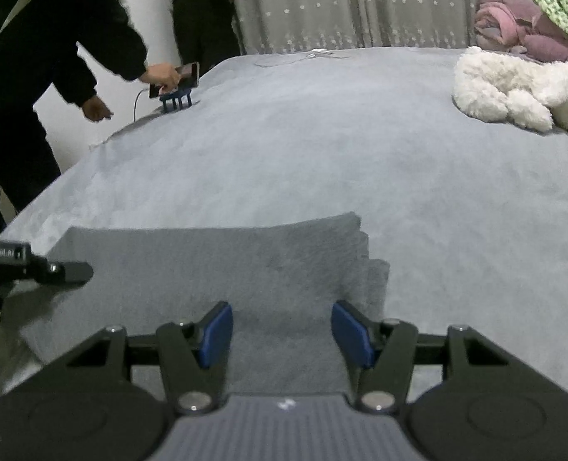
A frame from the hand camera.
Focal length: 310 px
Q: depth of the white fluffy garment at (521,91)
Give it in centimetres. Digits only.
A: 35.3
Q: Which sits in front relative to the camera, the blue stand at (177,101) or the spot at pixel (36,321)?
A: spot at pixel (36,321)
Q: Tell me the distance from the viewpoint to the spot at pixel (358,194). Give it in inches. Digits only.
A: 11.1
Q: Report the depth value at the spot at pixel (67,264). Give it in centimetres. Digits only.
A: 21.0
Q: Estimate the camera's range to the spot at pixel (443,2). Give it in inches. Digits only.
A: 62.2
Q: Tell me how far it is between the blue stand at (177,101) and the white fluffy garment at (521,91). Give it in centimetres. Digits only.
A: 83.3
